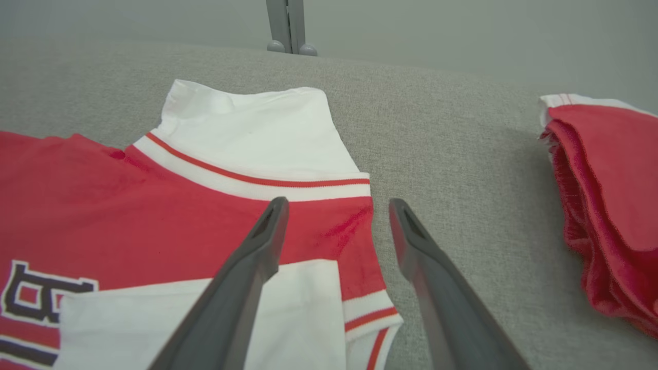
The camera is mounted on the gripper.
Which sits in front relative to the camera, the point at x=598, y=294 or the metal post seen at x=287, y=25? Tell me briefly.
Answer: It's the point at x=598, y=294.
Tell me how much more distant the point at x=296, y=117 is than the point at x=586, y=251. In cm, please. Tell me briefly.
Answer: That's about 6.9 centimetres.
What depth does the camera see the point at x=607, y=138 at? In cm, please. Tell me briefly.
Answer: 14.1 centimetres, roughly.
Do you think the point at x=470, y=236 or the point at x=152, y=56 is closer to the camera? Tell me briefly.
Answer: It's the point at x=470, y=236.
